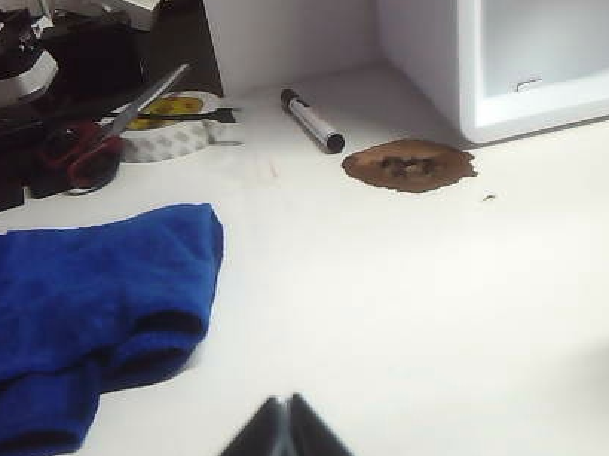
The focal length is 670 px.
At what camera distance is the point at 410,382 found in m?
0.327

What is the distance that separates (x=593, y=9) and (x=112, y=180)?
1.381ft

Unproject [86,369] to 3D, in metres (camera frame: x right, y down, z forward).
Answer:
(-0.116, 0.075, 0.352)

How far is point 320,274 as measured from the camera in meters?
0.420

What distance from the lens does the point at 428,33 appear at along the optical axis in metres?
0.570

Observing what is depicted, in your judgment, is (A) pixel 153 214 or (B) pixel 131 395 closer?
(B) pixel 131 395

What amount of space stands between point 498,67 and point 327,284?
10.06 inches

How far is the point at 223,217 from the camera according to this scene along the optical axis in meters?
0.506

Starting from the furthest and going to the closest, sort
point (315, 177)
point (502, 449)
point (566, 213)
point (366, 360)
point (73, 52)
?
point (73, 52) → point (315, 177) → point (566, 213) → point (366, 360) → point (502, 449)

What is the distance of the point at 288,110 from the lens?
67.5cm

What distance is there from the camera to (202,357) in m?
0.369

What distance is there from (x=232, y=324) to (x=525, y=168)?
0.244m

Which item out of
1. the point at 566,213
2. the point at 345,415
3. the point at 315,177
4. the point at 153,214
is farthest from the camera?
the point at 315,177

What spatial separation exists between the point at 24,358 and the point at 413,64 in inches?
17.14

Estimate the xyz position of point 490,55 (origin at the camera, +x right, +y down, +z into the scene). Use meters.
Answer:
(0.146, -0.135, 0.541)

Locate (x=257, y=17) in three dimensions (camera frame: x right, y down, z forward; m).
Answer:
(-0.050, -0.226, 0.728)

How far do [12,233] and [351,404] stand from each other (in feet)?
1.006

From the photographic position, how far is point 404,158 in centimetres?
54.0

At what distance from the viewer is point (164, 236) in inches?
17.30

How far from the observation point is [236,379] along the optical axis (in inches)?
13.78

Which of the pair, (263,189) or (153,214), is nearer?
(153,214)

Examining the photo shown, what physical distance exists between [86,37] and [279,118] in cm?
394.1

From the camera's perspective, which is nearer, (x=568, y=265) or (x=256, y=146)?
(x=568, y=265)
